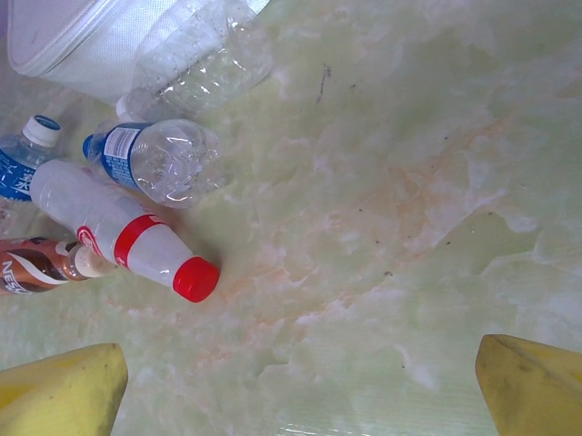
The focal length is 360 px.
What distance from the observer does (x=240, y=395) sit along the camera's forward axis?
0.246 metres

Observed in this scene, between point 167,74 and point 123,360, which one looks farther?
point 167,74

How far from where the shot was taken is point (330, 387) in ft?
0.701

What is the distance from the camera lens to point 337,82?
23.7cm

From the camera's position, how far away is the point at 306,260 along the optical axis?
23.3 centimetres

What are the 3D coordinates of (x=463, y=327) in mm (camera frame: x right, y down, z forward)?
(88, 56, 181)

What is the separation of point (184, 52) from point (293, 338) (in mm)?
240

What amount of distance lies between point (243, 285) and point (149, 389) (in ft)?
0.432

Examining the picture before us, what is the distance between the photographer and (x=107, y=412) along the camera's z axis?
8.6 cm

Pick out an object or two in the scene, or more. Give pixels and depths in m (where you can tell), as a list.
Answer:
- crushed clear bottle [200,59]
- flat white box [73,36]: 0.255 m

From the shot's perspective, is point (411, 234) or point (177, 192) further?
point (177, 192)

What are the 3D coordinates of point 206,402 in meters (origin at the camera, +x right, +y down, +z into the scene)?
(-0.064, 0.137, 0.261)

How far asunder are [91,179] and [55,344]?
200 mm

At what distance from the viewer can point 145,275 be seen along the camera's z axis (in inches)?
10.47

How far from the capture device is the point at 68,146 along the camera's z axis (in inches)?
16.17

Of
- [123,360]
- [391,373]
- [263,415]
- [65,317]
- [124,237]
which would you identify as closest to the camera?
[123,360]

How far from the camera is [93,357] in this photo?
81mm

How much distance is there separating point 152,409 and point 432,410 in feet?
0.734
